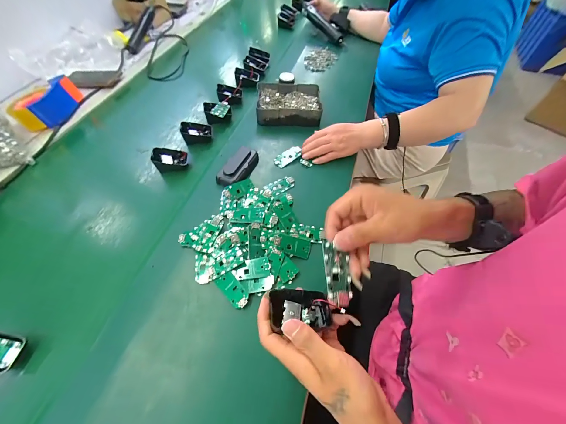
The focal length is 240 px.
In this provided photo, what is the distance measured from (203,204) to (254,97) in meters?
0.360

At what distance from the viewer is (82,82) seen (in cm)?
78.2

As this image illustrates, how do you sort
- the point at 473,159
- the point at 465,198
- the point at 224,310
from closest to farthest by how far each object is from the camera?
the point at 465,198, the point at 224,310, the point at 473,159

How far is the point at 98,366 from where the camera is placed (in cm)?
32.6

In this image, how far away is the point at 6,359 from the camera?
1.026 ft

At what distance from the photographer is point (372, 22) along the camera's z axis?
35.34 inches

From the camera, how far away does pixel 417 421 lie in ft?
1.135

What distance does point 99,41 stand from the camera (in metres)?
0.866

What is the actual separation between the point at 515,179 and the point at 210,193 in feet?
6.229

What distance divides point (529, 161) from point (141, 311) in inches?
84.48

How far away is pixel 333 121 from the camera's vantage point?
87.1 centimetres

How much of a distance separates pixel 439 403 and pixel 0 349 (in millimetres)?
561

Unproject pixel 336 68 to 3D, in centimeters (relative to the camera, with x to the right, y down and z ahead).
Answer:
(17.9, -48.0, 79.6)

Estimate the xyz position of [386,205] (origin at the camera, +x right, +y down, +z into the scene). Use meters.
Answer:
(0.110, -0.007, 0.255)

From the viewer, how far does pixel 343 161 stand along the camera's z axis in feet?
1.774

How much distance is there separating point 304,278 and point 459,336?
20.4cm

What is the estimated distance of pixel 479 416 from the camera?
0.217 metres

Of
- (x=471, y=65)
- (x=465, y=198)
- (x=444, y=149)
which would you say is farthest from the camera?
(x=444, y=149)

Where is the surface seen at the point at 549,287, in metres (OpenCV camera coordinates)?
(0.215, 0.061, 0.192)

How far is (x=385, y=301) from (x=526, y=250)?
329 millimetres

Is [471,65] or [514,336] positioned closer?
[514,336]

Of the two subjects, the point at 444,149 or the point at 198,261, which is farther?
the point at 444,149

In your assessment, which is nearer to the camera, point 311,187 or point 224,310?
point 224,310
